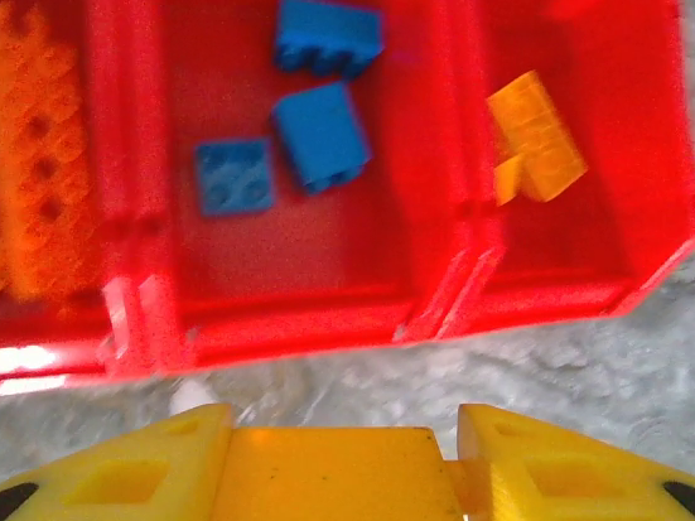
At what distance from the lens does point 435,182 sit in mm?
200

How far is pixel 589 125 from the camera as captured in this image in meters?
0.272

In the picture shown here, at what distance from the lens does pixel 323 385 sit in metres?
0.251

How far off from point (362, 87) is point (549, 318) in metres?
0.149

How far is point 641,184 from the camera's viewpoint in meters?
0.251

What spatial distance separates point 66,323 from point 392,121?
0.163m

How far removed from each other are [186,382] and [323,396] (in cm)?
6.7

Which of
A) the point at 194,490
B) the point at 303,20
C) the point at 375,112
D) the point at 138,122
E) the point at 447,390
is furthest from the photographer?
the point at 447,390

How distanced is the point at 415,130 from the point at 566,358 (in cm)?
17.4

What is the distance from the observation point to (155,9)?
155 mm

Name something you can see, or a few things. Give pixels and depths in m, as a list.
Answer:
- yellow lego (332, 500): 0.076 m

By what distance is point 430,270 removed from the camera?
0.208m

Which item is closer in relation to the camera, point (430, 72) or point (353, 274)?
point (430, 72)

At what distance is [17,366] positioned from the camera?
17.7 centimetres

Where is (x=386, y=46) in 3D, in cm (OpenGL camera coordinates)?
(1.8, 10.0, -22.8)

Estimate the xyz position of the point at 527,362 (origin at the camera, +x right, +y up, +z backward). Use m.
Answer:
(0.104, -0.059, -0.288)

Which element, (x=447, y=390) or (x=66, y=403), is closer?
(x=66, y=403)

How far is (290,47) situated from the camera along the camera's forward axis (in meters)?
0.221
